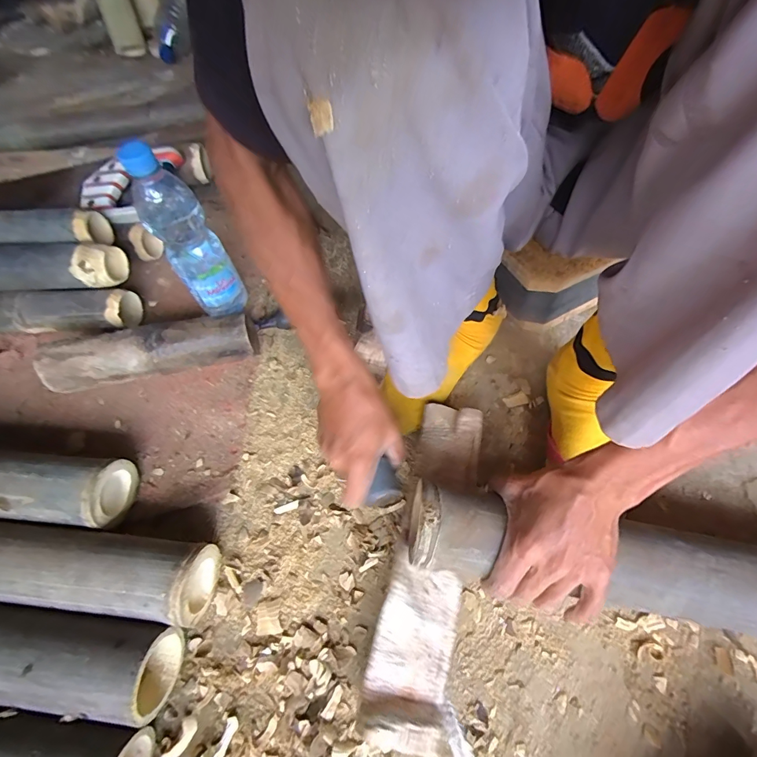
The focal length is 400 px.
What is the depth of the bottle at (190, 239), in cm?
50.0
